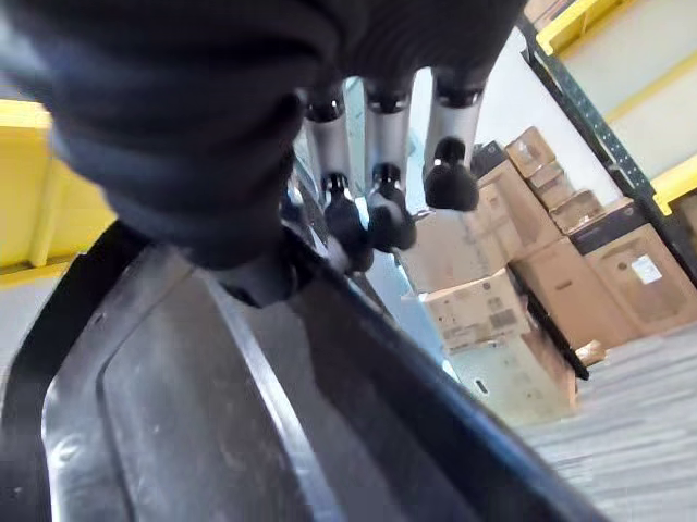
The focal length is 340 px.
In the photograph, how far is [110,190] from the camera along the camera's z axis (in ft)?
0.260

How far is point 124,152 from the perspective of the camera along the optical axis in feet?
0.208

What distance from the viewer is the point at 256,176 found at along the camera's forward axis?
2.64 inches

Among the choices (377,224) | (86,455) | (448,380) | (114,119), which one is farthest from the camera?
(86,455)

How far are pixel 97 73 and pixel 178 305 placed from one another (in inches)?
5.29

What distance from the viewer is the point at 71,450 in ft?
0.620

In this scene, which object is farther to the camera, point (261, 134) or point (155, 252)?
point (155, 252)

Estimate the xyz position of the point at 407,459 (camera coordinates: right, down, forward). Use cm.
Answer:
(1.8, 4.3, 8.2)

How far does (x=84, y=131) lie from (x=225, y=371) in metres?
0.093

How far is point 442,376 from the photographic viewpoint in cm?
8.4

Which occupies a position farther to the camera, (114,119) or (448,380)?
(448,380)

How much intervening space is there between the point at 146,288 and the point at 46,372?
114 mm

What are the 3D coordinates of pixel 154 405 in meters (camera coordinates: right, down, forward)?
(-0.090, 0.065, 0.175)

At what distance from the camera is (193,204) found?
7.0 cm

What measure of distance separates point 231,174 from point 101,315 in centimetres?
21.8

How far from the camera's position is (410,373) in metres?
0.086

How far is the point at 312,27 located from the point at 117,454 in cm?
20.3

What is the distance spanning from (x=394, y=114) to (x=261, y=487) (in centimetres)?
13.6

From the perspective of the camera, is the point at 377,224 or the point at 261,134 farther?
the point at 377,224

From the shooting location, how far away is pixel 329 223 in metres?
0.117

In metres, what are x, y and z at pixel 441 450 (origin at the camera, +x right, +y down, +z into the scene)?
(0.024, 0.038, 0.076)

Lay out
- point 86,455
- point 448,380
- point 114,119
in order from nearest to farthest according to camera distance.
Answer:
point 114,119 → point 448,380 → point 86,455

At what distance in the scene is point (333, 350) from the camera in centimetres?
10.0
